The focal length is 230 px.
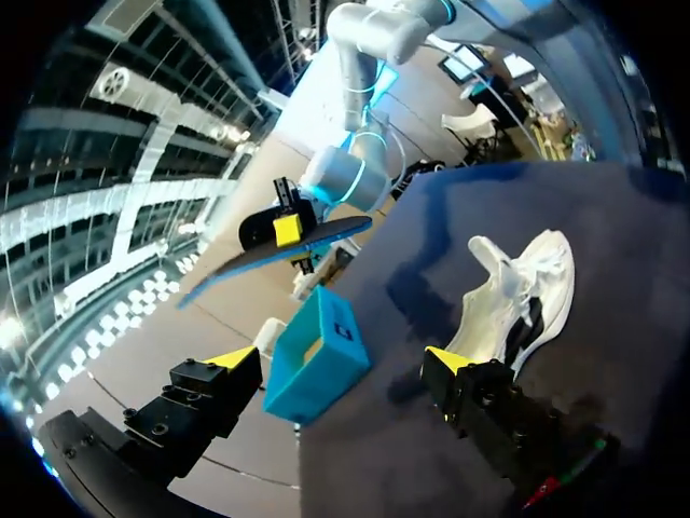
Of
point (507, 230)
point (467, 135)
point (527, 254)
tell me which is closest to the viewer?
point (527, 254)

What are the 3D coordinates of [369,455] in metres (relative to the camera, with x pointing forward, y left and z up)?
(0.319, -0.050, -0.364)

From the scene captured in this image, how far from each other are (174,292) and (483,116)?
3.551m

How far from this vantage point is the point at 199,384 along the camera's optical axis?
0.060 meters

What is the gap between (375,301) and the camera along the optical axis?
27.17 inches

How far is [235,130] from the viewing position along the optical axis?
17.504 feet

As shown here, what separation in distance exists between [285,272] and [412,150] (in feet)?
6.569

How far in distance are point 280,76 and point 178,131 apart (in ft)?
11.516

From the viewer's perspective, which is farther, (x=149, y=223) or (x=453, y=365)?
(x=149, y=223)

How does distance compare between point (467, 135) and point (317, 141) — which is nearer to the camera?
point (467, 135)

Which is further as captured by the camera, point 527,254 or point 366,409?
point 366,409

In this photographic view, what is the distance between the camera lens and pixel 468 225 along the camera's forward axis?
1.648 ft

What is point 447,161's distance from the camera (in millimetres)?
2064

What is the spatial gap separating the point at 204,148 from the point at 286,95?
2.811m

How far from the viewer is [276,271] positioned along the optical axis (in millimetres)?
2701

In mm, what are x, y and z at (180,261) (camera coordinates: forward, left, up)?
(5640, 4902, 89)

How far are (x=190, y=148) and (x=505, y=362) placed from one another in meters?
6.677

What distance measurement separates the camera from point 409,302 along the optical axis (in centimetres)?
54.7

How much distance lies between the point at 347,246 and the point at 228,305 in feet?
5.081

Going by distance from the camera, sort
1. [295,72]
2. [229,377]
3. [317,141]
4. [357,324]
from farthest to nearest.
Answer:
1. [295,72]
2. [317,141]
3. [357,324]
4. [229,377]

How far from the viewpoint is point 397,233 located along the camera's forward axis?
0.853m

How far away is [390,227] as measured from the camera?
95.1 cm

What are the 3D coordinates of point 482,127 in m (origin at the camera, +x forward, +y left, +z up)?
(1.368, -1.149, 1.125)
